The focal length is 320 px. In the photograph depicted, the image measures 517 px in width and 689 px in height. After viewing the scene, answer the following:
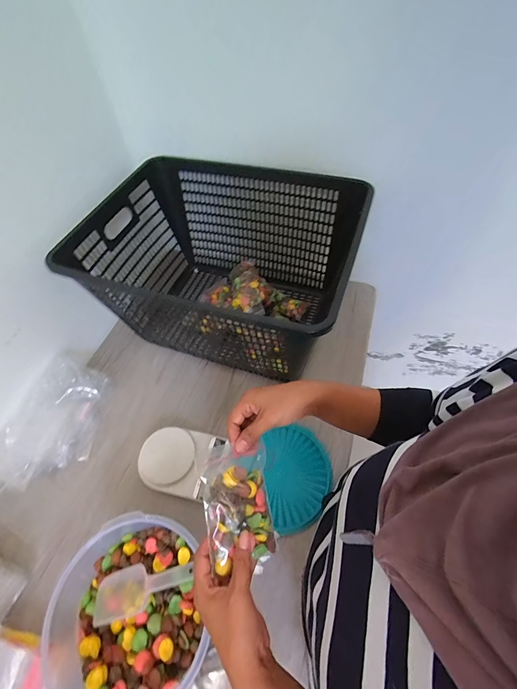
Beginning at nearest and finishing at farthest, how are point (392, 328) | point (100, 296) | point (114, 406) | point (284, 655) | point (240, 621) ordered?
point (240, 621) → point (284, 655) → point (100, 296) → point (114, 406) → point (392, 328)

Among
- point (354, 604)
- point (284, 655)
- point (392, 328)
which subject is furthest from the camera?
point (392, 328)

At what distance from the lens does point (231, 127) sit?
69.4 cm

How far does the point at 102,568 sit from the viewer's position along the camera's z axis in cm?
46.5

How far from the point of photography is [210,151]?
80.2cm

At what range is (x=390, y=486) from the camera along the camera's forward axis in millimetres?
257

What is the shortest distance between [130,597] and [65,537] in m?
0.259

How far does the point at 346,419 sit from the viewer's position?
1.421ft

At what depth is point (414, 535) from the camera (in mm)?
222

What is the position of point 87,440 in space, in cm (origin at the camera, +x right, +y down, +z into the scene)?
(-37.5, 21.1, 69.3)

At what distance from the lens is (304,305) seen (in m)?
0.846

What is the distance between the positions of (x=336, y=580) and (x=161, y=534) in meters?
0.302

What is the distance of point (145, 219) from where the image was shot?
81.2 centimetres

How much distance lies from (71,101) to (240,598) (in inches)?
37.58

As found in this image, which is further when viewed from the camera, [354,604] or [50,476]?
[50,476]

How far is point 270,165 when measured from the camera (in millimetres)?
754

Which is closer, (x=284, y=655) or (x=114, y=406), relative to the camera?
(x=284, y=655)

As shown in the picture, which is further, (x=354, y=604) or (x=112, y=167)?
(x=112, y=167)

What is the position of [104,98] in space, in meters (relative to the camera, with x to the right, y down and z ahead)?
(-0.338, -0.538, 0.691)

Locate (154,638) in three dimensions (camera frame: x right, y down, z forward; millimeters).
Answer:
(-136, 386, 415)

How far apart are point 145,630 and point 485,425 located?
1.613ft

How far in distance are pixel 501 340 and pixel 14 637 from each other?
4.331ft

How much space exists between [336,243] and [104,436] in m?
0.713
